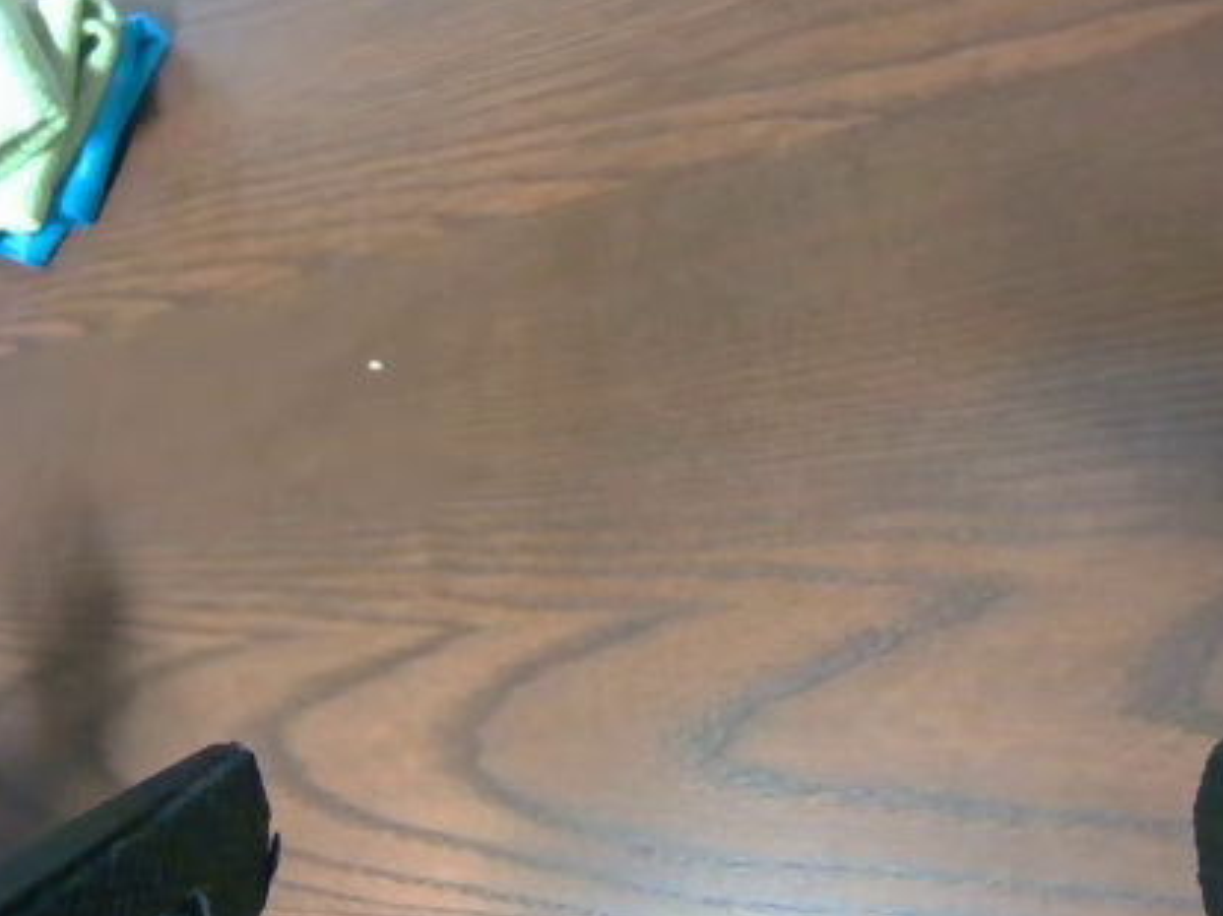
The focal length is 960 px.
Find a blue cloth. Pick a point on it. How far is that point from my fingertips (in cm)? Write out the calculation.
Where the fingertips would meet: at (716, 815), depth ≈ 9.5 cm
Blue cloth: at (146, 39), depth ≈ 57.4 cm
Ahead = object depth - fingertip depth = 57.4 - 9.5 = 47.9 cm
Right of the fingertips ≈ -34.6 cm
Down from the fingertips ≈ -29.1 cm
Distance = √(ahead² + right² + down²) = √(47.9² + (-34.6)² + (-29.1)²) = 65.9 cm
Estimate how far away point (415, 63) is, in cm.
48.1
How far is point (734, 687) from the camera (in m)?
0.314
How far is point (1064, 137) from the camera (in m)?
0.325
